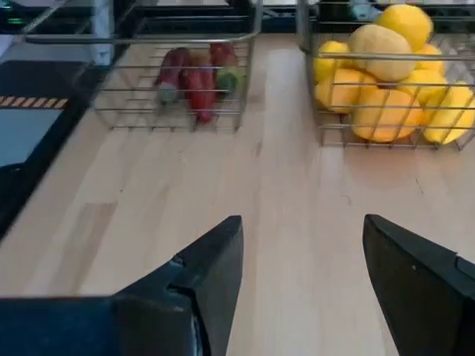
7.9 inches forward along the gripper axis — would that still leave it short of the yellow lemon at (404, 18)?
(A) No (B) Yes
B
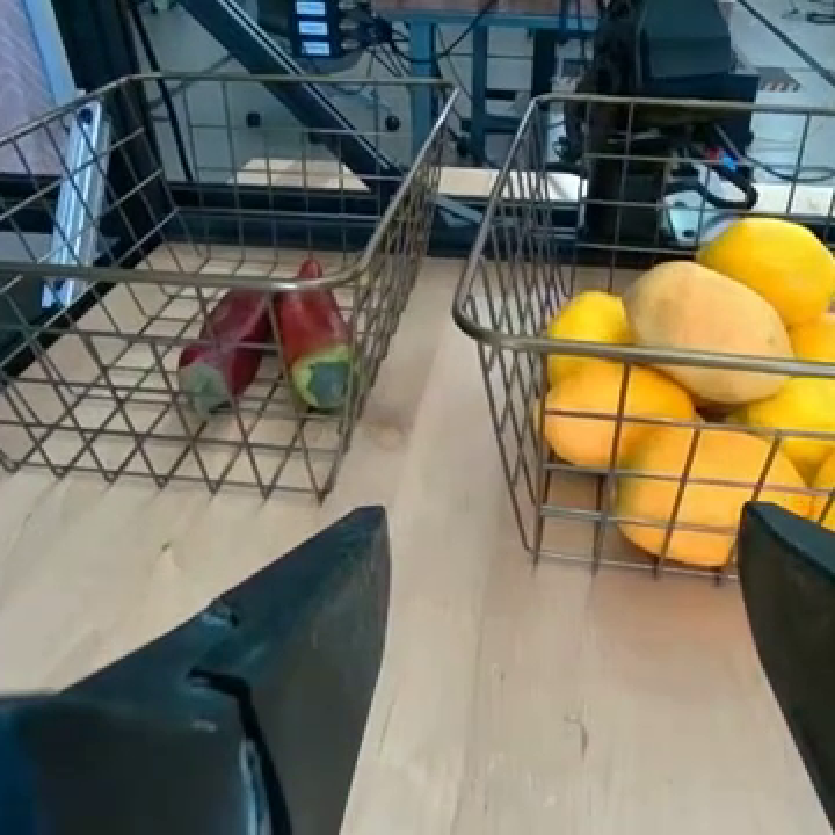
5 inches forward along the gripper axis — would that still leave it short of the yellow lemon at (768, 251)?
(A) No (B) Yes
B
